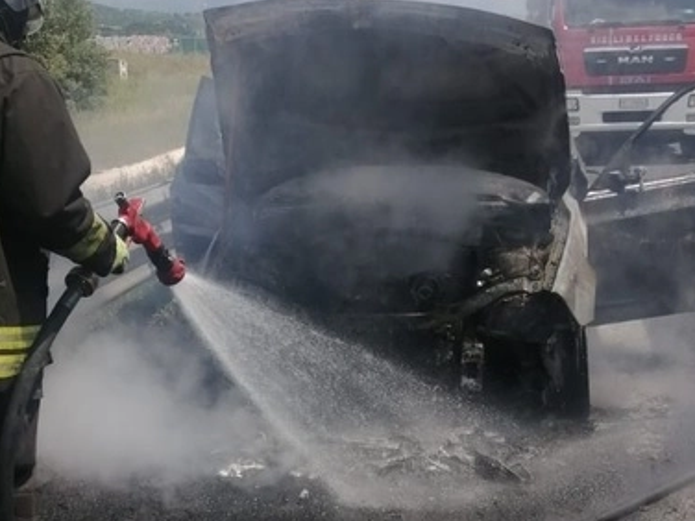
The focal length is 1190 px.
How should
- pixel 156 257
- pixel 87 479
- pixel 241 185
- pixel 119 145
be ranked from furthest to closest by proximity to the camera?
pixel 119 145 → pixel 241 185 → pixel 87 479 → pixel 156 257

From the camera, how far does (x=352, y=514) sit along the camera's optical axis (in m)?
4.22

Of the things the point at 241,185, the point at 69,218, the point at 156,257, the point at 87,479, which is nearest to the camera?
the point at 69,218

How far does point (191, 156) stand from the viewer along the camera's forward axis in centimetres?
761

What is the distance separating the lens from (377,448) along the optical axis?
485cm

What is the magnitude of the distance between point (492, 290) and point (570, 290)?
1.12 ft

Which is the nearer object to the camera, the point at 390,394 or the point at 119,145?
the point at 390,394

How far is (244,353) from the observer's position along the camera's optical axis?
5139mm

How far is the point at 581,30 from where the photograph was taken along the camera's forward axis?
50.2 ft

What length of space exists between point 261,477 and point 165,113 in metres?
21.5

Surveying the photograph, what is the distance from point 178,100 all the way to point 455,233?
2388 centimetres

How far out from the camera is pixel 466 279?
5.12 m

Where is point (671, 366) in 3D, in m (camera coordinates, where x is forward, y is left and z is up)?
(6.20, -1.67, -0.55)

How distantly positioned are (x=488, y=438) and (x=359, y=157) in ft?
4.92

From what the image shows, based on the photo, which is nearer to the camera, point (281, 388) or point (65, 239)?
point (65, 239)

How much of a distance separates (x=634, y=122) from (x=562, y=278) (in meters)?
11.3

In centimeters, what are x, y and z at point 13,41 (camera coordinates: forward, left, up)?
(327, 93, 61)

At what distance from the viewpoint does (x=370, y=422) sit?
16.5ft

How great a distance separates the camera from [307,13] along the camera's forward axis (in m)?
5.05

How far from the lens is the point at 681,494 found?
435 centimetres

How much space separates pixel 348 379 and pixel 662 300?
1832 millimetres

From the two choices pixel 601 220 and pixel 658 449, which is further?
pixel 601 220

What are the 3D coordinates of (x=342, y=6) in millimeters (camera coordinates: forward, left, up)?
(5017, 19, 1075)
